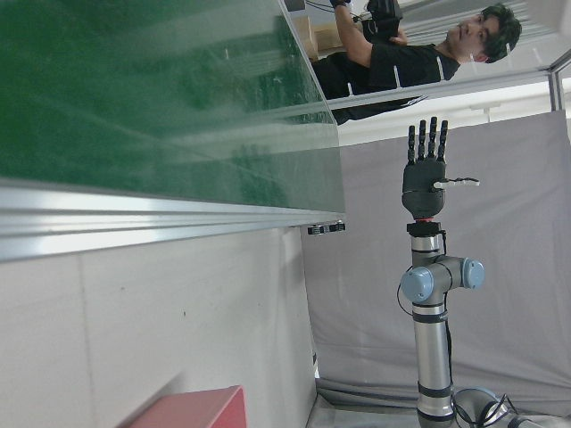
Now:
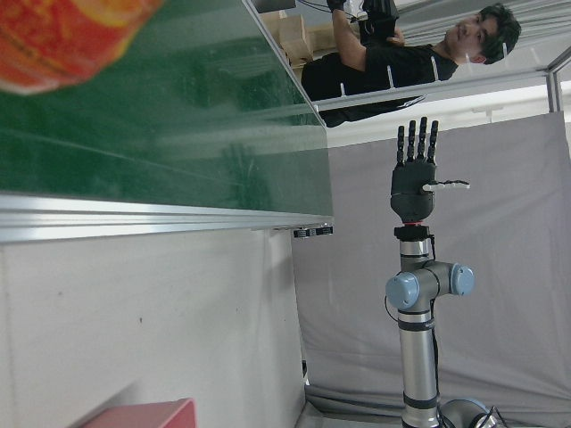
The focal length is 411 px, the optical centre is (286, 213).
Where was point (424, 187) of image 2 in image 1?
[435, 185]
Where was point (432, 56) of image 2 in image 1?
[437, 56]
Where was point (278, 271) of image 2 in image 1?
[291, 267]
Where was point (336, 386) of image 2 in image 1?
[347, 379]
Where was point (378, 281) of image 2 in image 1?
[387, 276]
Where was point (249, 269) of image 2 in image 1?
[267, 266]
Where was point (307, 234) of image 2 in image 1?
[321, 230]
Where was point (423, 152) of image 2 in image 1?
[433, 150]
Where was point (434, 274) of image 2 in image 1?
[446, 268]
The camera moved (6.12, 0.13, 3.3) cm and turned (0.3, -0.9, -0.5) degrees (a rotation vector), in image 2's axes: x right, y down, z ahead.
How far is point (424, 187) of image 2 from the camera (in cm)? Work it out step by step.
Same point in image 1: (435, 185)
Lens distortion: small
Corrected for the turn = (435, 185) rotated by (-0.3, 0.9, 0.5) degrees = (443, 188)
Disparity in x = 443 - 424 = 19 px
Pixels from centre = 443 - 286 = 157 px
Depth = (focal length * move right - pixels from centre * move ahead) / disparity = (411 * 6.12 - 157 * 3.3) / 19 = (2515.32 - 518.1) / 19 = 1997.22 / 19 = 105.1 cm
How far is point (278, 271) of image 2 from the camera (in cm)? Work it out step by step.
Same point in image 1: (291, 267)
Lens distortion: small
Corrected for the turn = (291, 267) rotated by (-0.3, 0.9, 0.5) degrees = (297, 269)
Disparity in x = 297 - 278 = 19 px
Pixels from centre = 297 - 286 = 11 px
Depth = (focal length * move right - pixels from centre * move ahead) / disparity = (411 * 6.12 - 11 * 3.3) / 19 = (2515.32 - 36.3) / 19 = 2479.02 / 19 = 130.5 cm
